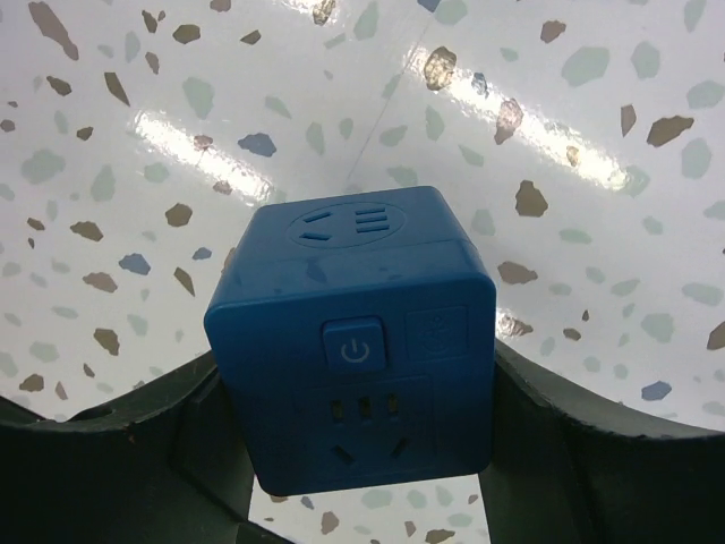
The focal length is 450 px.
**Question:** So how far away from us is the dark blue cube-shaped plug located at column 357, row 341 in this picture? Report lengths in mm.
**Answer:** Somewhere near 88 mm.

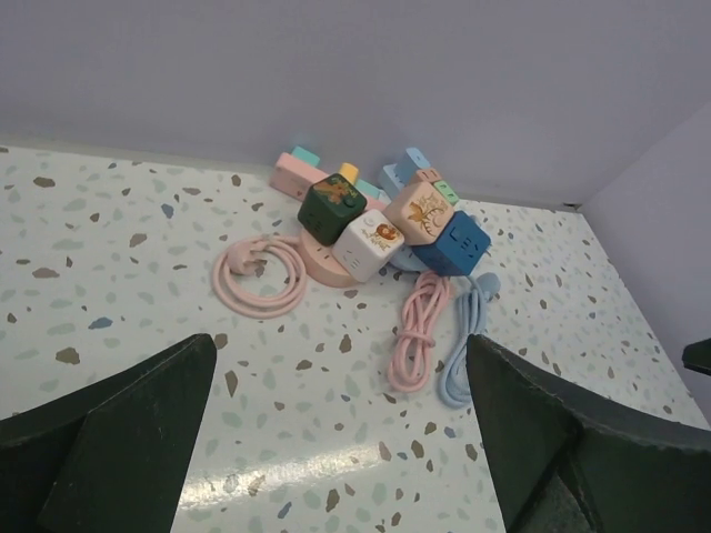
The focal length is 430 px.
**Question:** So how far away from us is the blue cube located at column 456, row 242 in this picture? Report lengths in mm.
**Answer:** Somewhere near 512 mm.

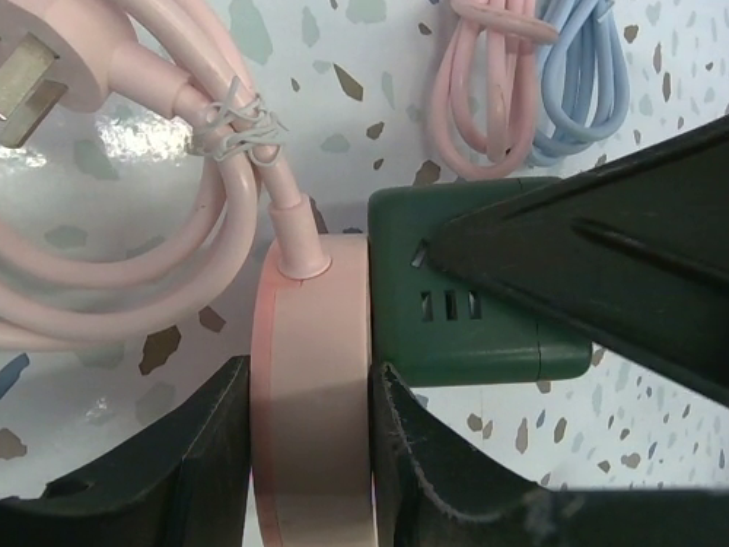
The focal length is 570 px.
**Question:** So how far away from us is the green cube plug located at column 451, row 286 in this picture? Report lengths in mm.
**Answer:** Somewhere near 150 mm.

